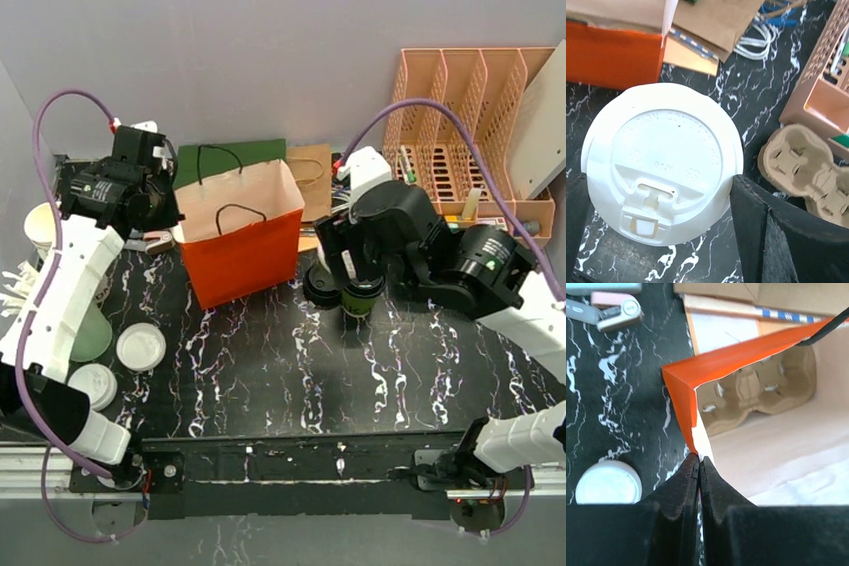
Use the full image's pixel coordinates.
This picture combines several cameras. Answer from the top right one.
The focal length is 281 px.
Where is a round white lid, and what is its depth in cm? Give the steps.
Location: (662, 153)
Edge pixels: (631, 239), (689, 88)
Apparent size = sqrt((689 - 631)**2 + (239 - 88)**2) = 162 px
Real size ~ 8.5 cm
Depth = focal length * real size / apparent size = 281 * 8.5 / 162 = 14.7 cm
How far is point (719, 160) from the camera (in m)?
0.140
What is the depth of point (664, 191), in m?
0.143
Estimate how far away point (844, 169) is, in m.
0.455
